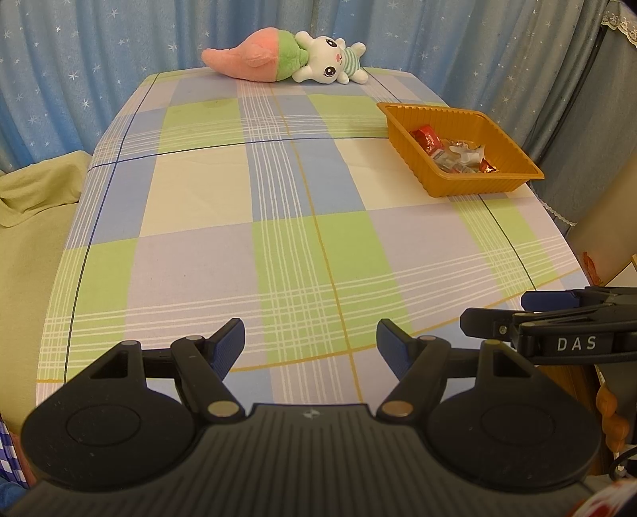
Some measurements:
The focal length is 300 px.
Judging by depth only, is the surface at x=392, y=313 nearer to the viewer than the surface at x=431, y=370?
No.

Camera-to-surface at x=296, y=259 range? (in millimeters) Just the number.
334

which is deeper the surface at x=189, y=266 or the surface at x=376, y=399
surface at x=189, y=266

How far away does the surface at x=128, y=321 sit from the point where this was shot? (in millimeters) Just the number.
264

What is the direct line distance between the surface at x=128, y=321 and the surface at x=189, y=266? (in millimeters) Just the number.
93

